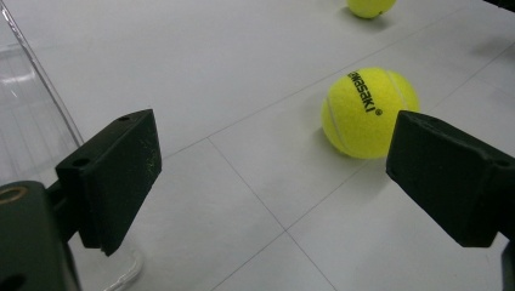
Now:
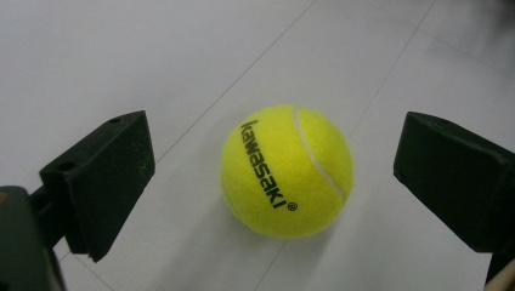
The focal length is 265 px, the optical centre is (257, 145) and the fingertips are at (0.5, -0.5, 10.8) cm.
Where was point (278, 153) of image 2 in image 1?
[375, 80]
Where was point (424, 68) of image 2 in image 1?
[478, 101]
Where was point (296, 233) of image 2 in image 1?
[376, 139]
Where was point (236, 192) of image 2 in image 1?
[340, 104]
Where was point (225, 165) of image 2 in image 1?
[334, 91]
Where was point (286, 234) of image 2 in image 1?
[367, 140]
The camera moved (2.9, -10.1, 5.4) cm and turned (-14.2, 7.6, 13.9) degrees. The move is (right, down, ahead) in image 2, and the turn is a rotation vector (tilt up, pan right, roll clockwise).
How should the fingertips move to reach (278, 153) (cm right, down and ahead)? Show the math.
Match in image 1: (375, 80)
Lens distortion: small
With the camera's turn undone = (375, 80) rotated by (14.2, -7.6, -13.9) degrees = (317, -15)
Disparity in y = -15 - 153 = -168 px
Pixels from centre = -15 - 145 = -160 px
Depth = (focal length * move down - pixels from centre * move ahead) / disparity = (265 * (-10.1) - (-160) * 5.4) / (-168) = (-2676.5 - (-864)) / (-168) = -1812.5 / (-168) = 10.8 cm
Right of the camera = (x - centre x) * depth / focal length = (278 - 257) * 10.8 / 265 = 0.9 cm
Down from the camera = (y - centre y) * depth / focal length = (153 - 145) * 10.8 / 265 = 0.3 cm
Offset = (right, down, depth) - fingertips = (0.9, 0.3, 10.8) - (0.5, -0.5, 10.8) = (0.4, 0.8, 0.0) cm
Between the fingers? yes
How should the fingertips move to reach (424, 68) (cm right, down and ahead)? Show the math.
Match in image 1: (478, 101)
Lens distortion: small
With the camera's turn undone = (478, 101) rotated by (14.2, -7.6, -13.9) degrees = (417, -12)
Disparity in y = -12 - 68 = -80 px
Pixels from centre = -12 - 145 = -157 px
Depth = (focal length * move down - pixels from centre * move ahead) / disparity = (265 * (-10.1) - (-157) * 5.4) / (-80) = (-2676.5 - (-847.8)) / (-80) = -1828.7 / (-80) = 22.9 cm
Right of the camera ~ 14.6 cm
Down from the camera ~ -6.8 cm
Offset = (right, down, depth) - fingertips = (14.6, -6.8, 22.9) - (0.5, -0.5, 10.8) = (14.1, -6.3, 12.1) cm
Between the fingers? no
